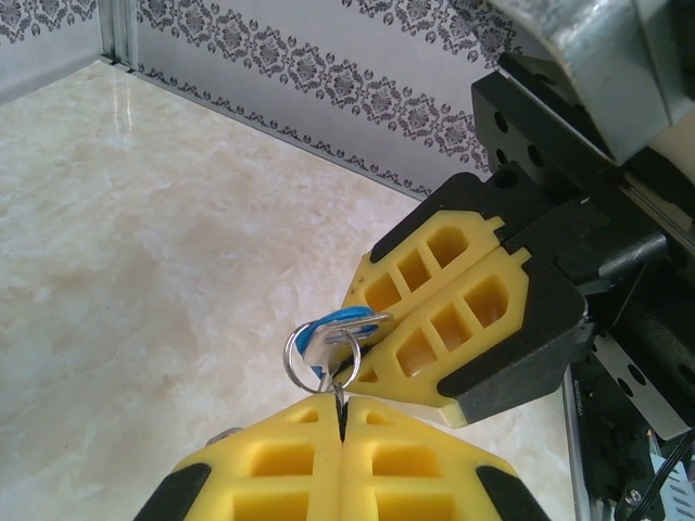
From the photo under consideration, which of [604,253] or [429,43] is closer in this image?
[604,253]

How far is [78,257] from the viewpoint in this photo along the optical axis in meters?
0.39

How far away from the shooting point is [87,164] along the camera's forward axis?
466 millimetres

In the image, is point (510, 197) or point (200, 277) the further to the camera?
point (200, 277)

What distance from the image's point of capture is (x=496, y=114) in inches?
4.81

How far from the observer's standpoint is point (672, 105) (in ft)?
0.21

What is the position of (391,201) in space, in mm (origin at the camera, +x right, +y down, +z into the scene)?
(70, -86, 587)

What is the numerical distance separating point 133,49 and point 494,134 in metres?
0.72

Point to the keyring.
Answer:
(288, 356)

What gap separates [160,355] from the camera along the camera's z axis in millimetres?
348

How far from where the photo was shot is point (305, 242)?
1.592 ft

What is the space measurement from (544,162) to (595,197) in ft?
0.06

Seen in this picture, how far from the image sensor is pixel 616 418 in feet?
1.34

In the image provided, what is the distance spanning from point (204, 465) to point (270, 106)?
68.1cm

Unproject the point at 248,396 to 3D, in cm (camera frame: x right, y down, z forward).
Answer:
(-7.5, 10.8, 34.7)

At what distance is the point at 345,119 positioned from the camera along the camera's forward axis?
2.159ft

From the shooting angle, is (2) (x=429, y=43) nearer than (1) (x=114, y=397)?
No

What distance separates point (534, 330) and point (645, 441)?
442mm
